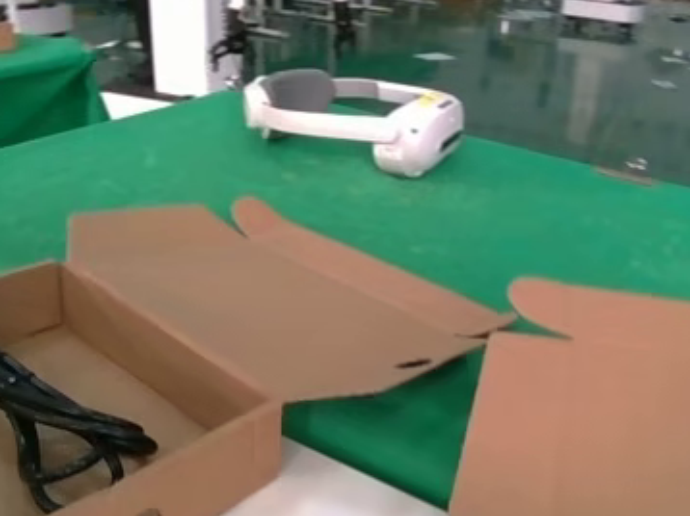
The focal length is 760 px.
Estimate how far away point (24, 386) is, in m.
0.42
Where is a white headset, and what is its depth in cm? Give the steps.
Location: (419, 135)
Edge pixels: (245, 102), (459, 140)
Size in pixels = √((459 - 245)² + (140 - 102)²) = 217 px
Actual size ≈ 24.1 cm
Depth = focal length · actual size / size in pixels = 760 · 24.1 / 217 = 84.4 cm
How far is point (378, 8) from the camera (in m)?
5.01
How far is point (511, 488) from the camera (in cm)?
33.7
